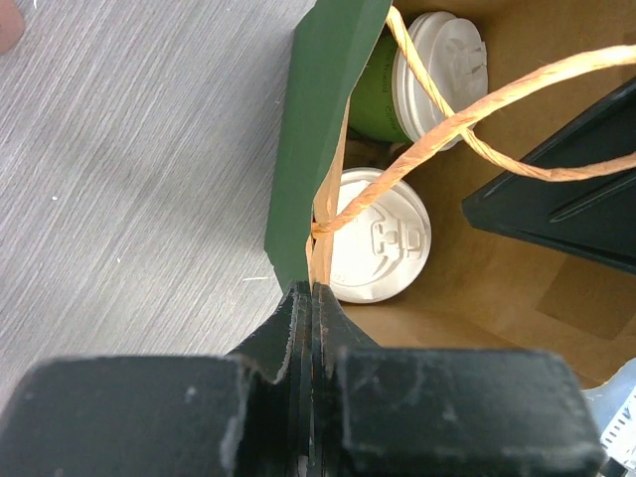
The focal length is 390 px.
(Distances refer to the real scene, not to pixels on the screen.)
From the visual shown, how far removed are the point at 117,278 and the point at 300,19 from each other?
28.9 centimetres

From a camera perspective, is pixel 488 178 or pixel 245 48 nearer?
pixel 488 178

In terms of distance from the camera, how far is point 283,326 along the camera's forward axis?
0.318ft

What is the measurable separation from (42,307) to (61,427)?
1.274 ft

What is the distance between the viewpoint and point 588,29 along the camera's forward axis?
6.70 inches

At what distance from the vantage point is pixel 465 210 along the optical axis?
172mm

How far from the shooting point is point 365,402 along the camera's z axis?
32mm

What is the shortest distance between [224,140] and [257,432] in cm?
34.1

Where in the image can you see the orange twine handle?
[467, 116]

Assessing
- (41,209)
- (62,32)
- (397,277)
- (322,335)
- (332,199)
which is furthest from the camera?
(41,209)

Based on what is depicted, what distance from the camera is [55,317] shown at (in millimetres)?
348

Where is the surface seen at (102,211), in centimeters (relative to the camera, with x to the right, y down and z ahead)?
(-19.0, -2.6, 34.0)

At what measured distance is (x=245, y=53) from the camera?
34.4cm

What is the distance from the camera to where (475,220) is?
16.9 centimetres

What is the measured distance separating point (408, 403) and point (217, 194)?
13.80 inches

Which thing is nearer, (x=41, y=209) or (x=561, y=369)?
(x=561, y=369)

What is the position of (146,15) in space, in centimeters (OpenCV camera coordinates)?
(-14.2, -18.6, 31.9)

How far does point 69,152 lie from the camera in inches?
12.76
